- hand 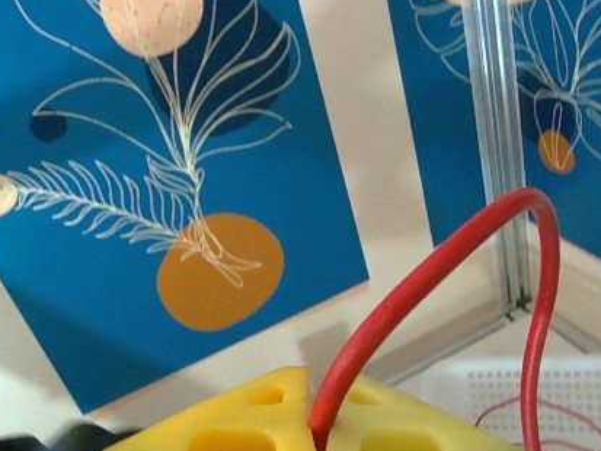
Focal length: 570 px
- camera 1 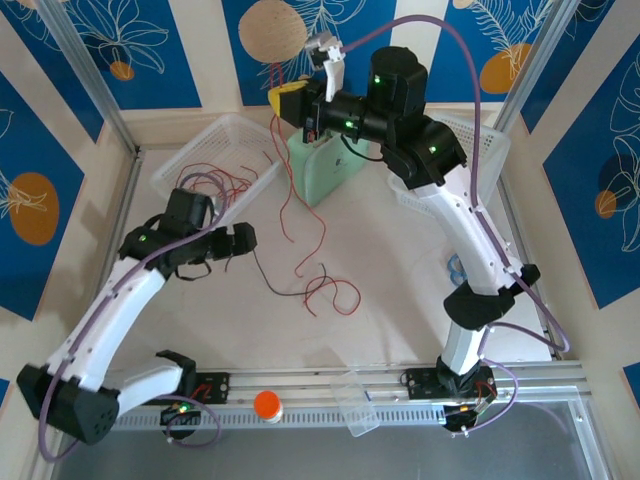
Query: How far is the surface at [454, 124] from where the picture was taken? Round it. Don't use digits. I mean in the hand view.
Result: Seventy-six centimetres
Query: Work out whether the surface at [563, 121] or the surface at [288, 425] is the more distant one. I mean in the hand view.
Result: The surface at [563, 121]
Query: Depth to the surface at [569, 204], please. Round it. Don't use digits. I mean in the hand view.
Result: Seventy-four centimetres
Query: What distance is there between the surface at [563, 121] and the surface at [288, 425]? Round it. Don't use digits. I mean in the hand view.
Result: Seventy-one centimetres
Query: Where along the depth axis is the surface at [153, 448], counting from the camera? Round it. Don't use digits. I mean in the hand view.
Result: Seven centimetres
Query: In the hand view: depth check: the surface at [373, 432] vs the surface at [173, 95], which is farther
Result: The surface at [173, 95]
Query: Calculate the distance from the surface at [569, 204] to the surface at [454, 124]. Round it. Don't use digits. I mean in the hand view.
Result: Eighteen centimetres
